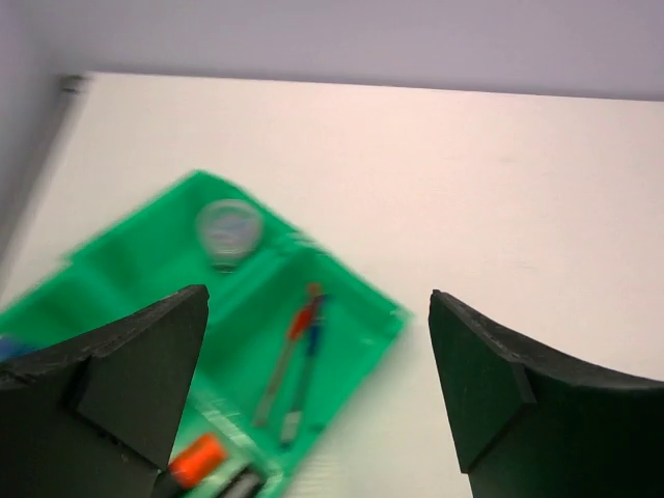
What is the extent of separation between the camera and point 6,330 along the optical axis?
30.4 centimetres

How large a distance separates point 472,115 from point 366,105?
15.3 cm

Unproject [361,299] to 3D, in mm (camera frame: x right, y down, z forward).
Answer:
(26, 42, 366)

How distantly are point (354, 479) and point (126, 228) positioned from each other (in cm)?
28.2

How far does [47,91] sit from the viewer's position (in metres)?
0.545

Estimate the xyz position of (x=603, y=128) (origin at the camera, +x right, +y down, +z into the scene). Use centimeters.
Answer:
(40.3, -18.5, 59.9)

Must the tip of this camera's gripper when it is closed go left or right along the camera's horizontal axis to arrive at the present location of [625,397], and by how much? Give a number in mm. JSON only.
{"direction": "right", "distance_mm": 42}

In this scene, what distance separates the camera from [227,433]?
0.260m

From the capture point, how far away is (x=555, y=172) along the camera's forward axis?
1.761 ft

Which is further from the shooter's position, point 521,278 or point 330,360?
point 521,278

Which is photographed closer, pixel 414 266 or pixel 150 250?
pixel 150 250

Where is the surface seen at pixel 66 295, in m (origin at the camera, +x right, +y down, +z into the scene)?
(-0.217, 0.035, 0.331)

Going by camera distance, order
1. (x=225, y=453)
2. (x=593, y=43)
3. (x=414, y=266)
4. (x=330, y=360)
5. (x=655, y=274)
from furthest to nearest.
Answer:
(x=593, y=43)
(x=655, y=274)
(x=414, y=266)
(x=330, y=360)
(x=225, y=453)

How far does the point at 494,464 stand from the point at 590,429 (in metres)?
0.040

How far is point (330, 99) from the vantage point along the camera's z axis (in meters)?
0.562

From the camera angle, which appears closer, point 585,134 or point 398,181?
point 398,181

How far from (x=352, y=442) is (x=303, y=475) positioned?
47 millimetres

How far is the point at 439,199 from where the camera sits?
1.605ft

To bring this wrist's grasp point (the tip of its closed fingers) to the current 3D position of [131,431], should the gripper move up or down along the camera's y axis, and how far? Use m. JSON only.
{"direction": "down", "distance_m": 0.025}

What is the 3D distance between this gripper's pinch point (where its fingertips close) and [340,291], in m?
0.230

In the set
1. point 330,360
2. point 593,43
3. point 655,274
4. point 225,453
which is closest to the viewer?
point 225,453

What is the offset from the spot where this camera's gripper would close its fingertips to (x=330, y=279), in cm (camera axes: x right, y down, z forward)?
(0.5, 0.8, 22.9)

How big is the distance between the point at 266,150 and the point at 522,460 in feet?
1.539

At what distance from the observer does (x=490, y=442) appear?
0.090 metres

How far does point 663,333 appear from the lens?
0.426m

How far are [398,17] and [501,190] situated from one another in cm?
26.1

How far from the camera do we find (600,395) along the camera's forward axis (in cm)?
5.4
